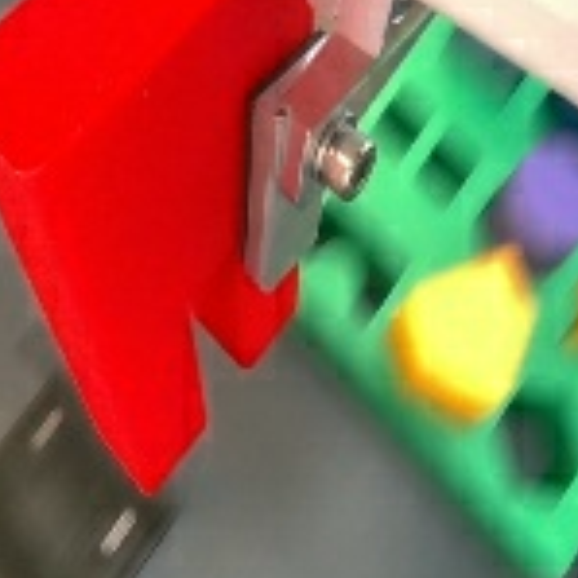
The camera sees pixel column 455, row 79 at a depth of 0.46 m.
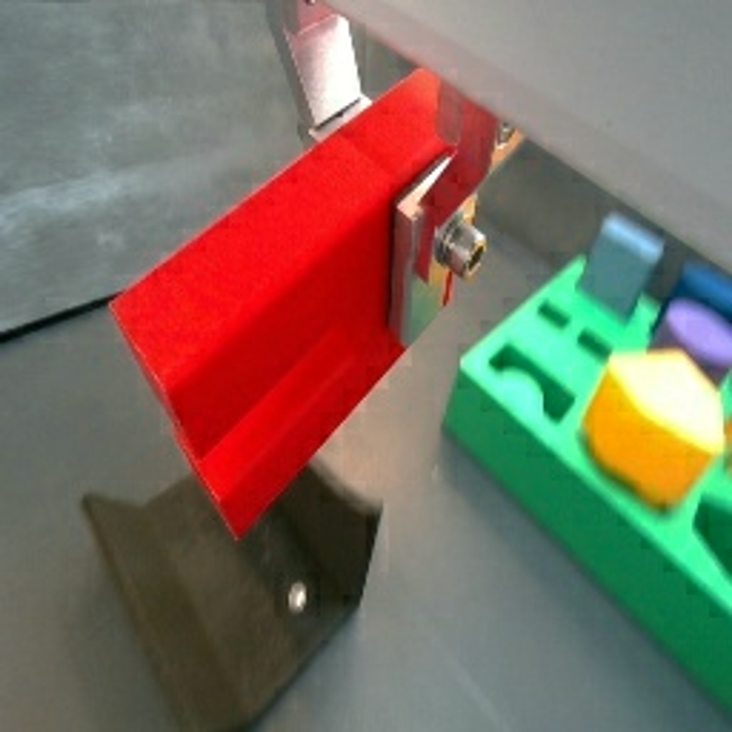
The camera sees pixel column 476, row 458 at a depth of 0.35 m.
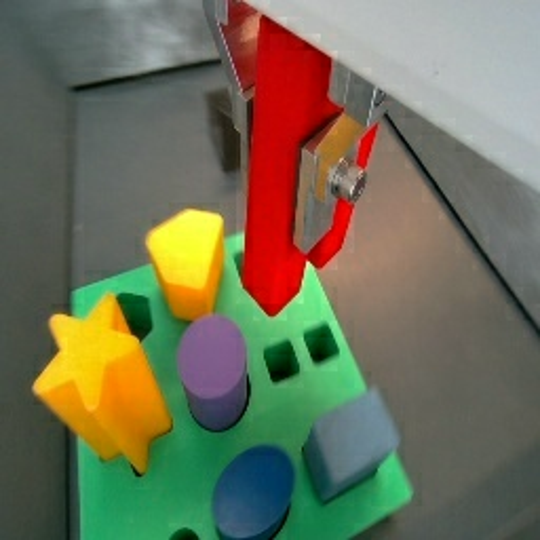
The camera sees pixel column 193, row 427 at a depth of 0.26 m.
